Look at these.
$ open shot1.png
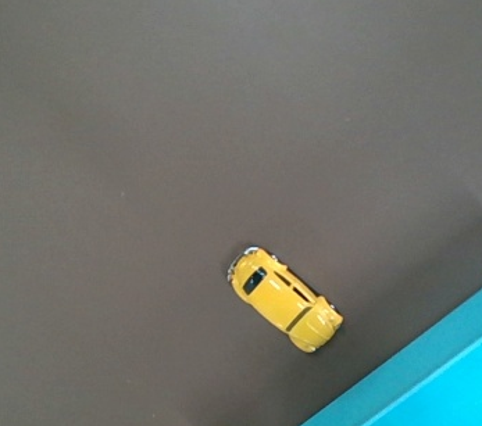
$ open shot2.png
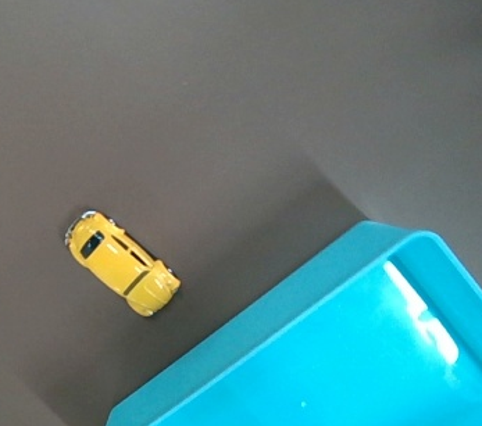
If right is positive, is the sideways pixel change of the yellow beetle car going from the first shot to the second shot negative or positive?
negative
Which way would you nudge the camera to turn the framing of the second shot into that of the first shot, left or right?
left
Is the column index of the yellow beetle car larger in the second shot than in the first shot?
no
